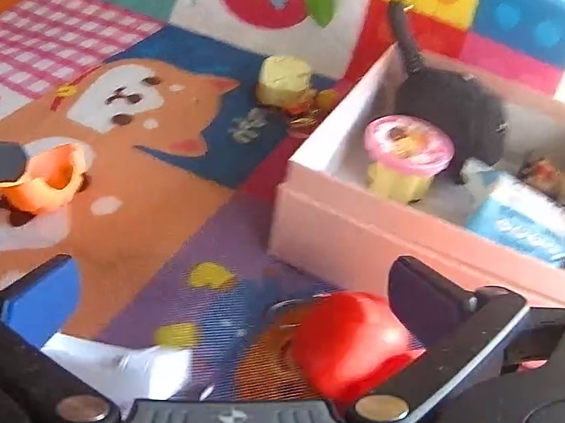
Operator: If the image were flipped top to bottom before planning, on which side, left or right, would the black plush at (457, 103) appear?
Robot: Right
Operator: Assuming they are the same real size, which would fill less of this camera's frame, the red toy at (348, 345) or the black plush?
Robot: The black plush
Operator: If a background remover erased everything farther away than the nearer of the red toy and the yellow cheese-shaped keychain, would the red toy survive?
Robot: Yes
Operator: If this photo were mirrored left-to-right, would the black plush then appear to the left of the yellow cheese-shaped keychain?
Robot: Yes
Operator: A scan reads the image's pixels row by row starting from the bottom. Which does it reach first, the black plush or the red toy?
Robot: The red toy
